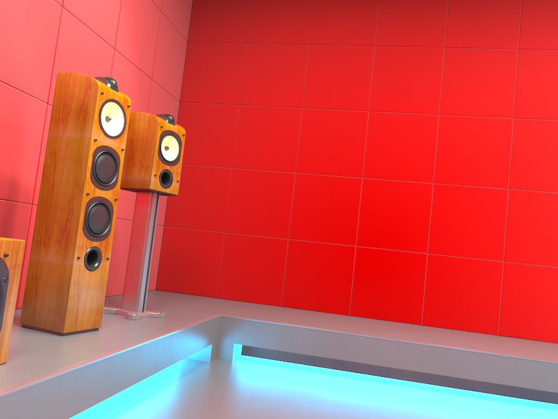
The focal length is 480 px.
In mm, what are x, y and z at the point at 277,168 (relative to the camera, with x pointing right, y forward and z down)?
(-14, 3667, -308)

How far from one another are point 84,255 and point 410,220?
229 cm

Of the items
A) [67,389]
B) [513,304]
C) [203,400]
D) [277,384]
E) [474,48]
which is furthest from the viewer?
[474,48]

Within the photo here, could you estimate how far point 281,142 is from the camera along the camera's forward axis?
3680 millimetres

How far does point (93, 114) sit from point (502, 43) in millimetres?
2899

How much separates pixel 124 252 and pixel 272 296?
43.4 inches

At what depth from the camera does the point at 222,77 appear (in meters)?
3.83

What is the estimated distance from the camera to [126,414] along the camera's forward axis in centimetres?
179

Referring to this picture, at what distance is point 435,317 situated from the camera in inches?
132

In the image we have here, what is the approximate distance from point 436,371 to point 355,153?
164 centimetres

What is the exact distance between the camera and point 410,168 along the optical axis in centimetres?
348

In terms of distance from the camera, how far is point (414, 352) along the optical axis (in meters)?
2.59

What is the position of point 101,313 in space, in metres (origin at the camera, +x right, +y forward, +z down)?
(-0.74, 2.01, 0.43)

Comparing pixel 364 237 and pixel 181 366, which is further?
pixel 364 237

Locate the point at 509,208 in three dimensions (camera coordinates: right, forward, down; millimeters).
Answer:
(1587, 3323, -9)

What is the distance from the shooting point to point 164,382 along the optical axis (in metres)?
2.23

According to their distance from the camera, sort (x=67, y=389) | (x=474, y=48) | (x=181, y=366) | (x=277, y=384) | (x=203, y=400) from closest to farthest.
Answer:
(x=67, y=389)
(x=203, y=400)
(x=277, y=384)
(x=181, y=366)
(x=474, y=48)

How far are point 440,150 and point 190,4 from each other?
2287 millimetres

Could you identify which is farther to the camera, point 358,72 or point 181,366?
point 358,72

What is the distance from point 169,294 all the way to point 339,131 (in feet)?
5.73

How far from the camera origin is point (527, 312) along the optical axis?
10.6ft

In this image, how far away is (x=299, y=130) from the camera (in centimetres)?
367

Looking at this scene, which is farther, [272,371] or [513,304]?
[513,304]
